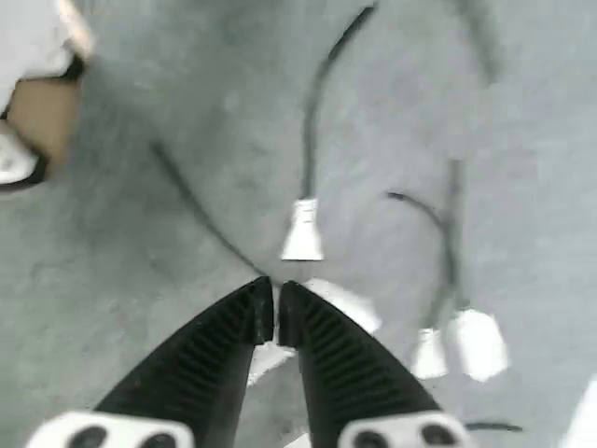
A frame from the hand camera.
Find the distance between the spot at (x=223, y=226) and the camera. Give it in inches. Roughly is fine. Roughly 11 inches from the viewpoint.
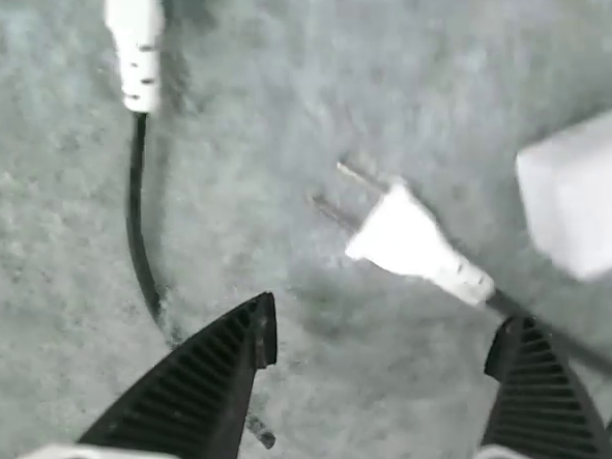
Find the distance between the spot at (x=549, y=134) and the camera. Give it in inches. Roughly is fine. Roughly 5 inches from the viewpoint.
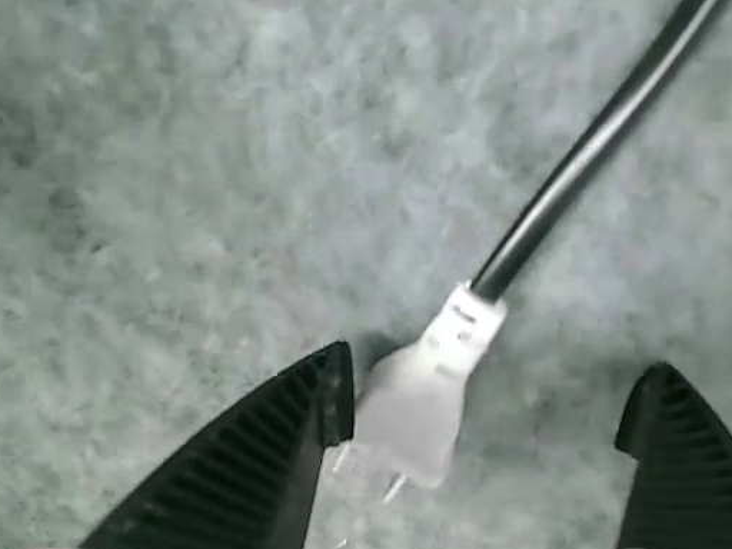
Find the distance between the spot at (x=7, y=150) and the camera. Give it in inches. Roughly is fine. Roughly 5 inches from the viewpoint.
